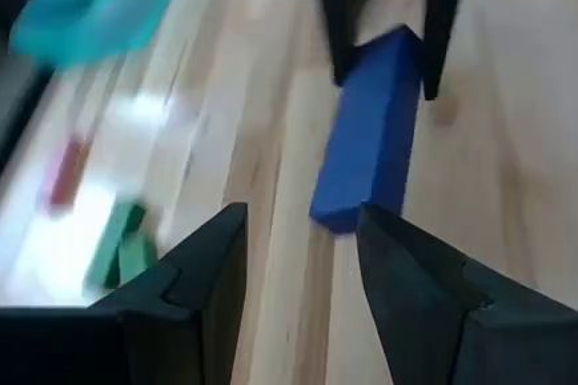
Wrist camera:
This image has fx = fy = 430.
**Question:** If the green block seen at <103, 277> were in the middle of the frame, which direction, left or right, would the camera turn to put the blue block seen at <369, 144> there instead? Format: JSON
**Answer:** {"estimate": "right"}

**Question:** Cropping in from just one edge, from which edge, bottom or top, would the blue block seen at <369, 144> survive longer than the green block seen at <103, 277>? Format: JSON
**Answer:** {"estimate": "bottom"}

**Question:** If you ran a tape measure from the lens to each object, which of the green block seen at <103, 277> or the blue block seen at <369, 144> would give the larger reading? Format: JSON
**Answer:** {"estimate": "the green block"}

**Question:** To shift a zoomed-in viewing window from the blue block seen at <369, 144> over to the green block seen at <103, 277>, would the window move left or right? Format: JSON
**Answer:** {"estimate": "left"}

